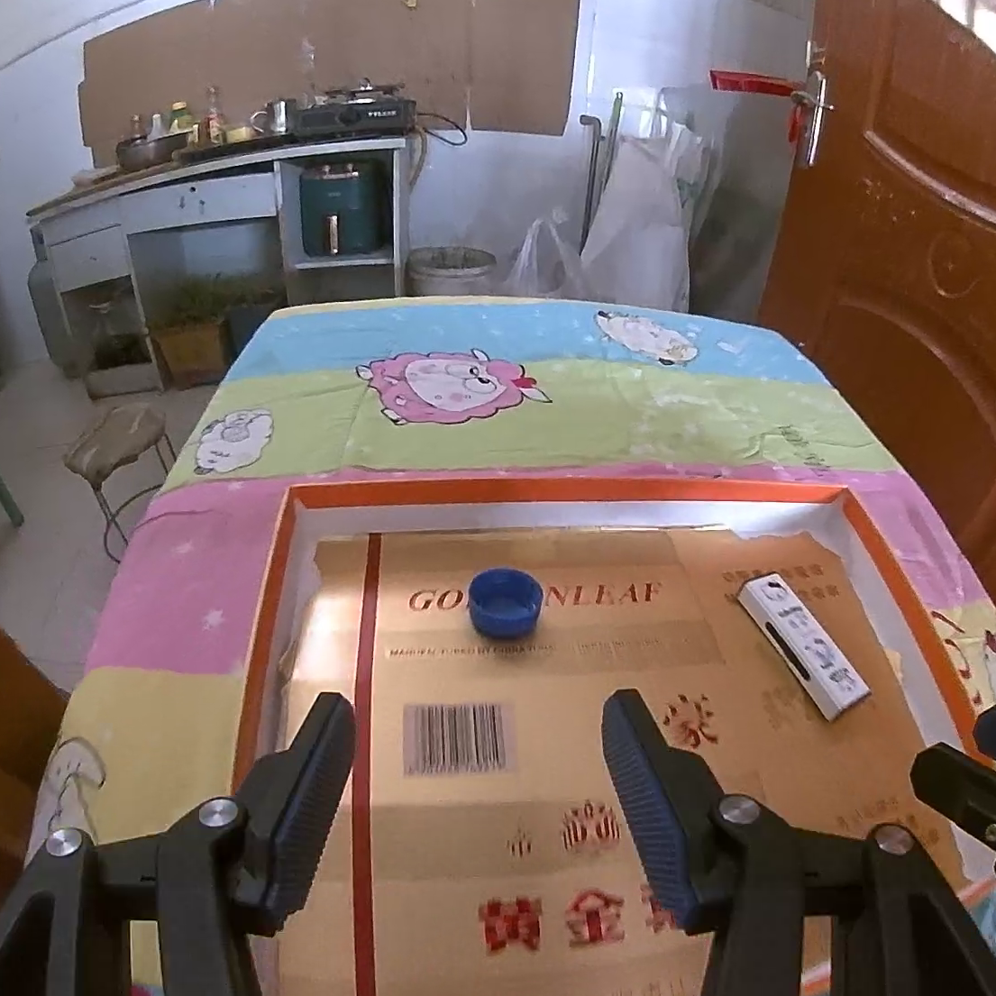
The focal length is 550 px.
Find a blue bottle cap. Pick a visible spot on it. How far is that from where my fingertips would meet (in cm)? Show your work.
Where the fingertips would meet: at (482, 704), depth ≈ 13.1 cm
Blue bottle cap: at (505, 598), depth ≈ 23.4 cm
Ahead = object depth - fingertip depth = 23.4 - 13.1 = 10.3 cm
Right of the fingertips ≈ 1.0 cm
Down from the fingertips ≈ -1.8 cm
Total distance = sqrt(ahead^2 + right^2 + down^2) = sqrt(10.3^2 + 1.0^2 + (-1.8)^2) = 10.5 cm
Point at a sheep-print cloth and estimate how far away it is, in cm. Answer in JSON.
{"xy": [389, 387], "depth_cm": 36.9}
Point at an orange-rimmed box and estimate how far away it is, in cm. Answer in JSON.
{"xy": [399, 973], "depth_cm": 13.9}
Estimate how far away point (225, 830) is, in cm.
7.0
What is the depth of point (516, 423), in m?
0.343
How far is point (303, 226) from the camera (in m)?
1.338
